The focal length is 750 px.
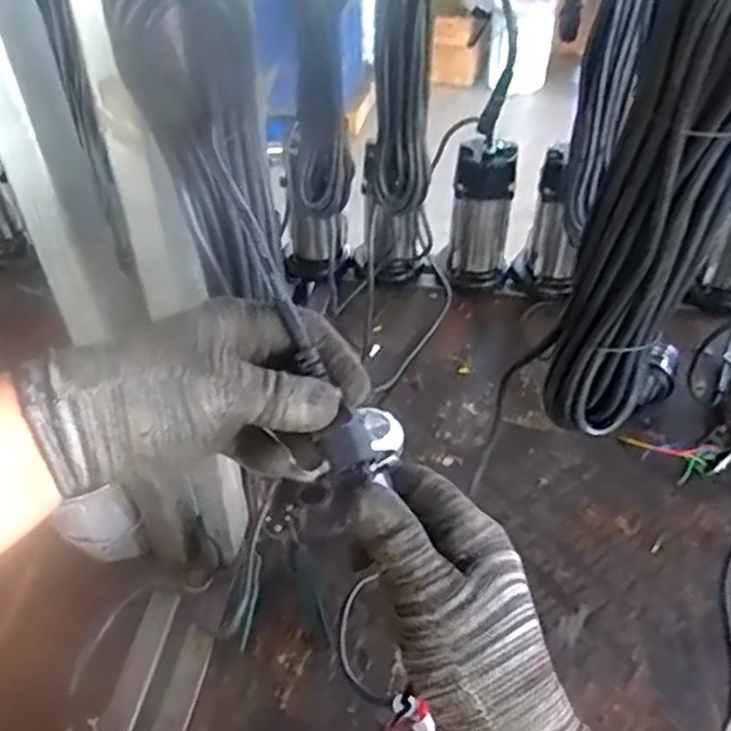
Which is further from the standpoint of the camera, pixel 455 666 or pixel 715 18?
pixel 715 18

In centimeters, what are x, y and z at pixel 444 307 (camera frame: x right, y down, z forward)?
(12.3, -9.1, 124.8)

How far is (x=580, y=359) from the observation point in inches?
21.19

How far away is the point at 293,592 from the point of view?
2.758 feet

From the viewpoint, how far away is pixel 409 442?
1.04 m

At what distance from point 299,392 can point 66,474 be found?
11.5 cm

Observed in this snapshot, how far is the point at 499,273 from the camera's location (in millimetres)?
1268

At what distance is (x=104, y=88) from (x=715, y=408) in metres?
0.89

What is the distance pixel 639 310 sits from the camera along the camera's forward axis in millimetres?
503

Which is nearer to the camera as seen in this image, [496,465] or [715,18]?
[715,18]

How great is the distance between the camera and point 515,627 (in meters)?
0.33

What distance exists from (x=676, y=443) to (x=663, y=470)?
0.159 feet

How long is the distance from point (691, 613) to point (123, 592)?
0.65m

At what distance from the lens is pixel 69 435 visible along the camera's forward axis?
321 mm

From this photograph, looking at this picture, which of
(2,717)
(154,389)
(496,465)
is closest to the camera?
(154,389)

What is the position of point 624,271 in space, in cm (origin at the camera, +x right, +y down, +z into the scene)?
(15.7, -5.6, 48.9)

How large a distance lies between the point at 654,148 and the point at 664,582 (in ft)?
2.04

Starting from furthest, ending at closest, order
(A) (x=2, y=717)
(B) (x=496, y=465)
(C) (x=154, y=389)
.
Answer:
(B) (x=496, y=465) > (A) (x=2, y=717) > (C) (x=154, y=389)

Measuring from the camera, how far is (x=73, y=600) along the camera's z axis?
822 mm

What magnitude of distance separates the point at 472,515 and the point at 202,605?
0.58 metres

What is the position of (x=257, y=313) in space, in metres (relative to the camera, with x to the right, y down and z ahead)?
(-0.055, -0.025, 0.369)

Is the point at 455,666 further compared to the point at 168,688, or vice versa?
the point at 168,688

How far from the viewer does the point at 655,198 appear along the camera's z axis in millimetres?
450
